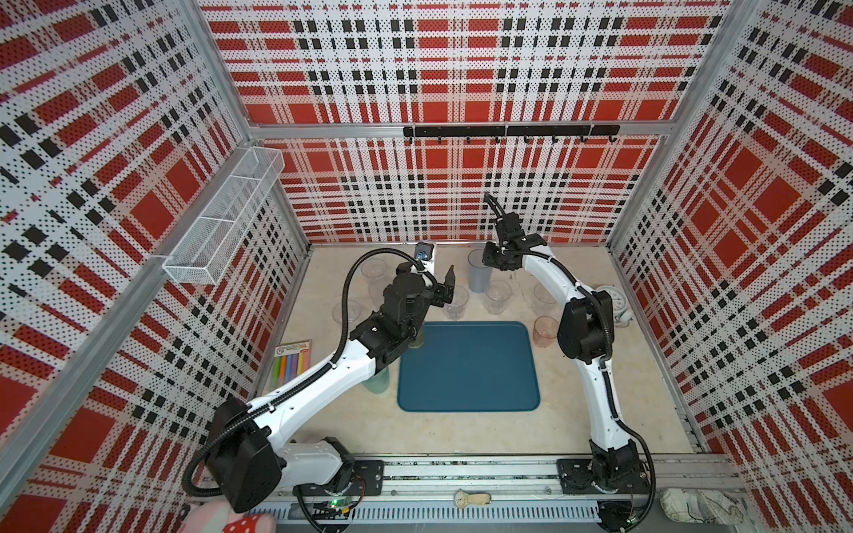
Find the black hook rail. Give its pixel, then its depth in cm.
(582, 131), 90.3 cm
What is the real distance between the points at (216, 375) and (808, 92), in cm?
137.7
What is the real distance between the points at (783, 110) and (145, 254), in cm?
126.5
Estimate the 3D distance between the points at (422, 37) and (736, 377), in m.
1.071
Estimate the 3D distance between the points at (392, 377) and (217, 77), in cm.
87.1
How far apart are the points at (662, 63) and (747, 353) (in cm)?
71.5
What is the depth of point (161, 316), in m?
0.649
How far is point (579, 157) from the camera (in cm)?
101.0
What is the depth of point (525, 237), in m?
0.780
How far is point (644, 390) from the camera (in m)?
0.908
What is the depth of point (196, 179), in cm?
74.3
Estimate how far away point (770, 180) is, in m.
0.667
